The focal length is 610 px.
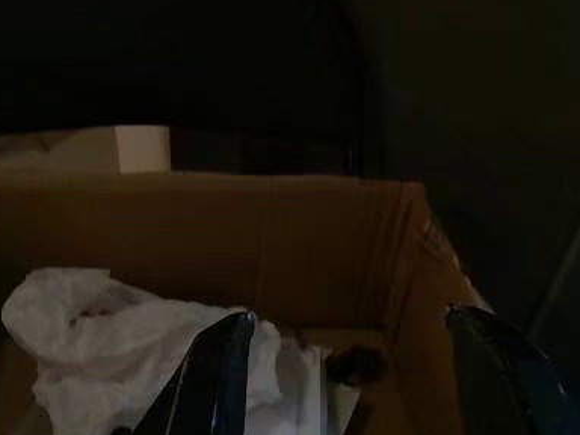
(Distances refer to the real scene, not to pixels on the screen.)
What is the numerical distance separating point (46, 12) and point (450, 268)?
421 millimetres

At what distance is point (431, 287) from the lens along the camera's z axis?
1.533 ft

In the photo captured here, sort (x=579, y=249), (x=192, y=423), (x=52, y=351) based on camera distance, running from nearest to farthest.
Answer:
(x=192, y=423), (x=52, y=351), (x=579, y=249)

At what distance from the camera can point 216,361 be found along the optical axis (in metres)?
0.088

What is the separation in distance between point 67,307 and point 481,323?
0.377 metres

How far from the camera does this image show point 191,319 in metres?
0.412

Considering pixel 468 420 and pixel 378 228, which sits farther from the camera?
pixel 378 228

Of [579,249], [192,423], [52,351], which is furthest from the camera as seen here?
[579,249]

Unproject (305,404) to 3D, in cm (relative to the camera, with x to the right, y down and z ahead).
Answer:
(1.2, 13.5, 43.8)

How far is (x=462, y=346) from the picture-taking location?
0.332 feet

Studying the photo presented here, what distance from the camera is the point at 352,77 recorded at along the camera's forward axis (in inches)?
24.19

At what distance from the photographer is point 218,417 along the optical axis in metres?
0.077

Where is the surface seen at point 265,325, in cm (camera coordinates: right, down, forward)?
(-1.8, 7.7, 43.5)

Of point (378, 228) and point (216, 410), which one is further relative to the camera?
point (378, 228)

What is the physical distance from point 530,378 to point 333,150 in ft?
1.931

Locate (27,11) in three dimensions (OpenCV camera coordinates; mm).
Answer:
(-235, -184, 560)

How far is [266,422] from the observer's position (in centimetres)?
42.0

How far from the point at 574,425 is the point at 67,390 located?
38.0 centimetres

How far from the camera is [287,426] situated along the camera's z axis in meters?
0.423

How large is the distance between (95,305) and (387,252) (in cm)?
23.9

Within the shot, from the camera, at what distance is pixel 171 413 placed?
78 millimetres

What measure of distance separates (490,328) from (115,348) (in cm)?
34.3
